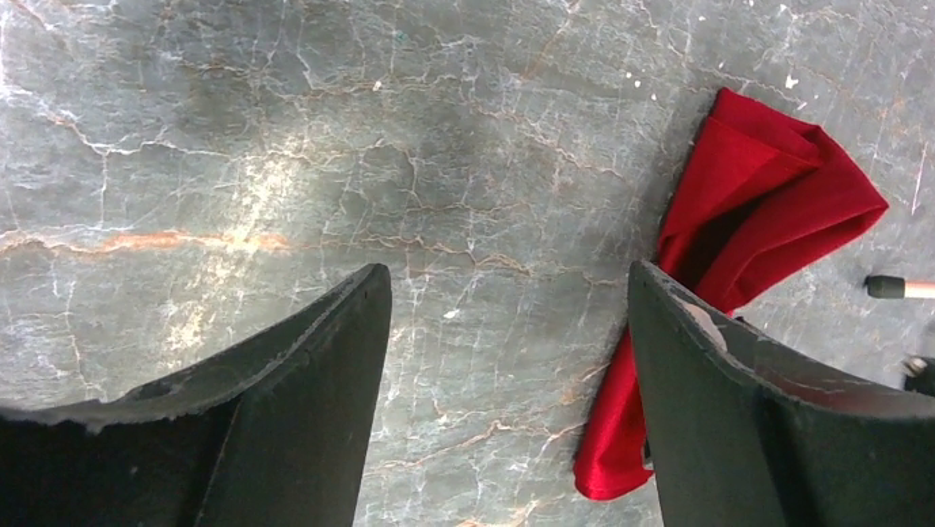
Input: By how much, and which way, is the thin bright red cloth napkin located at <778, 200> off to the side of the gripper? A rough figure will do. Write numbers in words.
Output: Right: five inches
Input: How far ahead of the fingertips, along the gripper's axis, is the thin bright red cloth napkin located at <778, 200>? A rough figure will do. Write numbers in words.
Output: Four inches
